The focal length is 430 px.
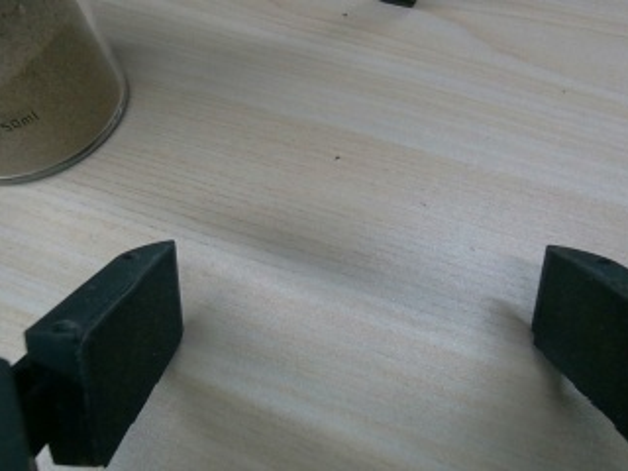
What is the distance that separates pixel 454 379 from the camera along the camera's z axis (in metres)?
0.096

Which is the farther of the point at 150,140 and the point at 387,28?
the point at 387,28

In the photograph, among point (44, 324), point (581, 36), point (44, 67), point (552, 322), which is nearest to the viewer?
point (44, 324)

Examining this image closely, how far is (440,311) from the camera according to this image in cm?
10.3

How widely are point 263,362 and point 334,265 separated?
1.16 inches

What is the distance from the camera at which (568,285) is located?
0.077 metres

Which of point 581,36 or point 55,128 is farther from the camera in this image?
point 581,36

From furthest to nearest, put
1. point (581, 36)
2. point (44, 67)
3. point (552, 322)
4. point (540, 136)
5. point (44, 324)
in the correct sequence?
point (581, 36), point (540, 136), point (44, 67), point (552, 322), point (44, 324)

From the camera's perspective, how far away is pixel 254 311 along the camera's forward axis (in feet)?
0.341

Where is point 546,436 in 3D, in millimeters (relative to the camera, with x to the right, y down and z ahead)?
(49, 43, 90)

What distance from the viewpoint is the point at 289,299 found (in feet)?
0.345

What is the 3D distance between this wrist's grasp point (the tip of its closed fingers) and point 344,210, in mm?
14

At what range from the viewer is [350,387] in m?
0.095

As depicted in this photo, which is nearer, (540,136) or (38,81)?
(38,81)

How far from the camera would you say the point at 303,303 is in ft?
0.343

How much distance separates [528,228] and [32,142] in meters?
0.133

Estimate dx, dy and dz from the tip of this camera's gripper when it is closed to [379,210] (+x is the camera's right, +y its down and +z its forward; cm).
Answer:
(0.8, -1.3, 0.5)

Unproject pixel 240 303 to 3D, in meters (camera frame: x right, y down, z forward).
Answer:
(-0.018, 0.017, 0.105)

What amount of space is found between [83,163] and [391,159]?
0.298ft

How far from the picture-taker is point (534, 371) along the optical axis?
0.315 feet

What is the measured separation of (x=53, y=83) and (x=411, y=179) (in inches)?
3.81

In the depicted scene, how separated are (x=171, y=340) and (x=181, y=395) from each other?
0.016m

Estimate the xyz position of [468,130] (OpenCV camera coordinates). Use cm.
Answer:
(4.7, -3.2, 13.1)

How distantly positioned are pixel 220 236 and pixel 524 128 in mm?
97

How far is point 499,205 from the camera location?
118mm

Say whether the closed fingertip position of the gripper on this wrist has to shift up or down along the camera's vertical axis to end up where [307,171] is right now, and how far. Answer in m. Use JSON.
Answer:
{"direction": "up", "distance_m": 0.025}

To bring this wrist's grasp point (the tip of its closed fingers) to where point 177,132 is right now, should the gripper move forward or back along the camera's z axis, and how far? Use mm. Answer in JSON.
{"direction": "forward", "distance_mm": 19}
